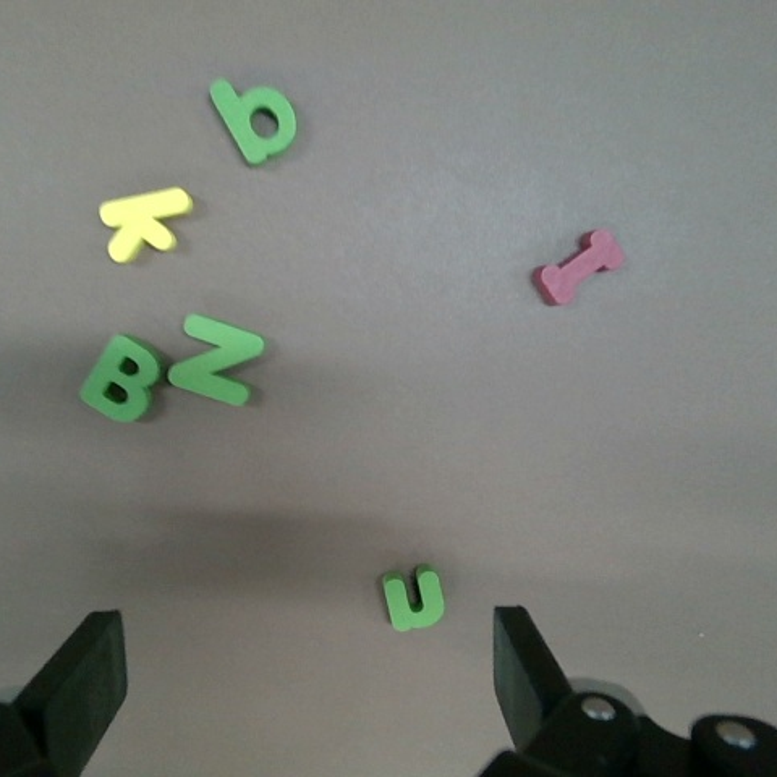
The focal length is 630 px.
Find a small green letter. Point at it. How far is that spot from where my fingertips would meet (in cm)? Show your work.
Where the fingertips would meet: at (310, 619), depth ≈ 16.4 cm
Small green letter: at (235, 106), depth ≈ 22.8 cm
Ahead = object depth - fingertip depth = 22.8 - 16.4 = 6.4 cm
Right of the fingertips ≈ -3.2 cm
Down from the fingertips ≈ -16.4 cm
Total distance = sqrt(ahead^2 + right^2 + down^2) = sqrt(6.4^2 + (-3.2)^2 + (-16.4)^2) = 17.9 cm
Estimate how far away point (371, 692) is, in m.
0.272
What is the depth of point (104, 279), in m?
0.242
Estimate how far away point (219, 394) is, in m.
0.243
